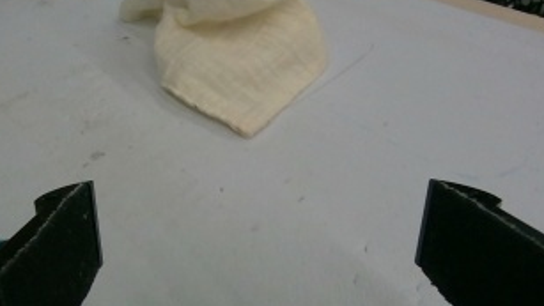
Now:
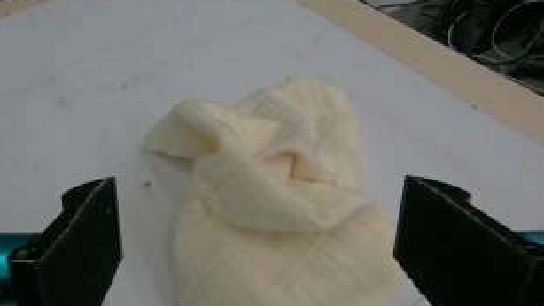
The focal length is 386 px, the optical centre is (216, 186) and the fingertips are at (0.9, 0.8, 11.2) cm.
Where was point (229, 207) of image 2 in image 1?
out of view
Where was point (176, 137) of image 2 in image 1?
out of view
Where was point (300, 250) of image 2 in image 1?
[250, 37]
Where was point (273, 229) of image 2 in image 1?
[227, 15]
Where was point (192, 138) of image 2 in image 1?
out of view
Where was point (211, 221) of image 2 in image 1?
[180, 30]
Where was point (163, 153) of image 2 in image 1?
[136, 16]
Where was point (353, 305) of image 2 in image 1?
[292, 67]
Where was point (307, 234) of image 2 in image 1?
[253, 24]
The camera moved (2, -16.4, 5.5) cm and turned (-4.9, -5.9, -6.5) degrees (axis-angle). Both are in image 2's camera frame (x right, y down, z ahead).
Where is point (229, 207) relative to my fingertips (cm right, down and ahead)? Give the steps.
In image 1: out of view, so can't triangulate
Estimated depth ~ 21.1 cm
Right of the camera = (x - centre x) * depth / focal length = (229 - 216) * 21.1 / 386 = 0.7 cm
Down from the camera = (y - centre y) * depth / focal length = (207 - 186) * 21.1 / 386 = 1.1 cm
Offset = (right, down, depth) - fingertips = (0.7, 1.1, 21.1) - (0.9, 0.8, 11.2) = (-0.2, 0.3, 9.9) cm
Between the fingers? no
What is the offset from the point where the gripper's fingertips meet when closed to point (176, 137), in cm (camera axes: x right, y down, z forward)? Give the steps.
In image 1: out of view, so can't triangulate
Estimated depth ~ 26.6 cm
Right of the camera = (x - centre x) * depth / focal length = (176 - 216) * 26.6 / 386 = -2.8 cm
Down from the camera = (y - centre y) * depth / focal length = (137 - 186) * 26.6 / 386 = -3.4 cm
Offset = (right, down, depth) - fingertips = (-2.8, -3.4, 26.6) - (0.9, 0.8, 11.2) = (-3.7, -4.2, 15.4) cm
Between the fingers? no
